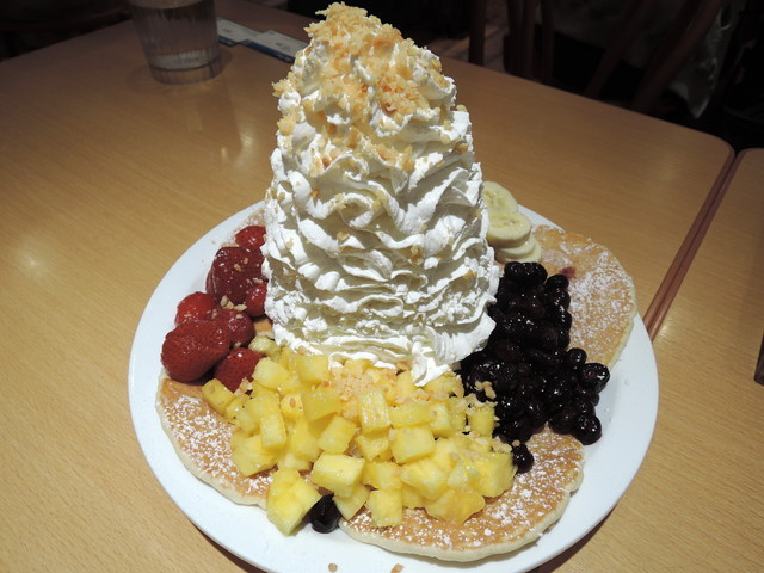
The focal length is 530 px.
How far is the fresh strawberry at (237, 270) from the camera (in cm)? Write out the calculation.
Endpoints: (234, 244), (234, 304)
Real size ≈ 3.1 cm
Size in pixels = 304 - 244 = 60 px
Distance from the camera = focal length * real size / size in pixels = 530 * 3.1 / 60 = 27.4 cm
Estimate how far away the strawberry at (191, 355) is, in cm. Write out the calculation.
Endpoints: (161, 350), (230, 350)
Real size ≈ 3.1 cm
Size in pixels = 230 - 161 = 69 px
Distance from the camera = focal length * real size / size in pixels = 530 * 3.1 / 69 = 23.8 cm
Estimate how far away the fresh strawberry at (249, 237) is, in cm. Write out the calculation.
Endpoints: (234, 237), (264, 237)
Real size ≈ 1.7 cm
Size in pixels = 264 - 234 = 30 px
Distance from the camera = focal length * real size / size in pixels = 530 * 1.7 / 30 = 30.0 cm
